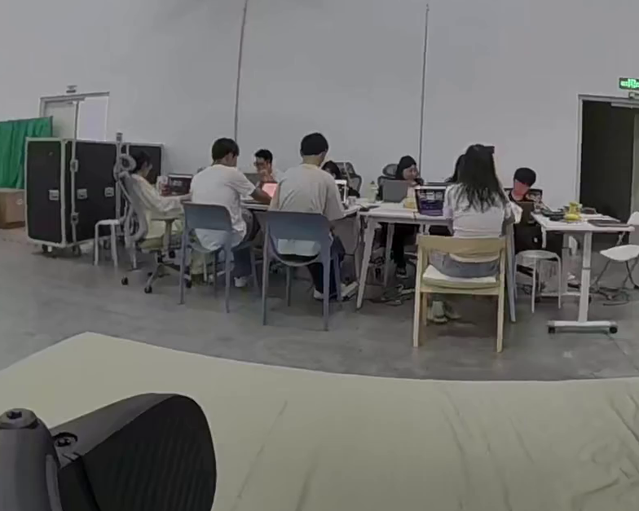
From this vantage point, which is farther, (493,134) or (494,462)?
(493,134)

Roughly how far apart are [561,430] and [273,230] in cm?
249.0

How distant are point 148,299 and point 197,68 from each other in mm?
4015

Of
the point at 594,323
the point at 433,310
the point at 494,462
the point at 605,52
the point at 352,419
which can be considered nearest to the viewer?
the point at 494,462

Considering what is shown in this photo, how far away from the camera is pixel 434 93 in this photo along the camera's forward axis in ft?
18.46

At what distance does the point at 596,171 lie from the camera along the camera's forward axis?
594.7 centimetres

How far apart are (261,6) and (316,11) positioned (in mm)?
860

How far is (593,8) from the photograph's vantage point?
480.2cm

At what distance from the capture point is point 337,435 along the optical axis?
105.9cm

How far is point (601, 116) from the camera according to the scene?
5739 mm

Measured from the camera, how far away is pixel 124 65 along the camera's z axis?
684.2 centimetres

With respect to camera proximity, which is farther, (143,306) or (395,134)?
(395,134)

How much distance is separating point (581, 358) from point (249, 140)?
17.112 feet

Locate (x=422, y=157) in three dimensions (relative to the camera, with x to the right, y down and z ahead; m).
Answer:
(1.313, -1.263, 5.817)

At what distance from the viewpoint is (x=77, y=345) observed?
1.55m

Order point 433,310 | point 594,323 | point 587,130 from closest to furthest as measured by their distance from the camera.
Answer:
point 594,323 < point 433,310 < point 587,130

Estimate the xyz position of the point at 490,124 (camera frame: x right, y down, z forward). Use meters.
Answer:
(2.154, -1.684, 5.501)

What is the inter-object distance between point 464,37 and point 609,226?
3.83 metres

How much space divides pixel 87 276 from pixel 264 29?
13.164 ft

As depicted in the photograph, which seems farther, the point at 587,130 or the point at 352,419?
the point at 587,130

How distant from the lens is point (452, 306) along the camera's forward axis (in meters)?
3.69

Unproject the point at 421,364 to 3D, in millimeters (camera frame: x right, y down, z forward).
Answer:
(559, 636, 2606)

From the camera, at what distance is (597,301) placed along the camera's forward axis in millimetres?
3525
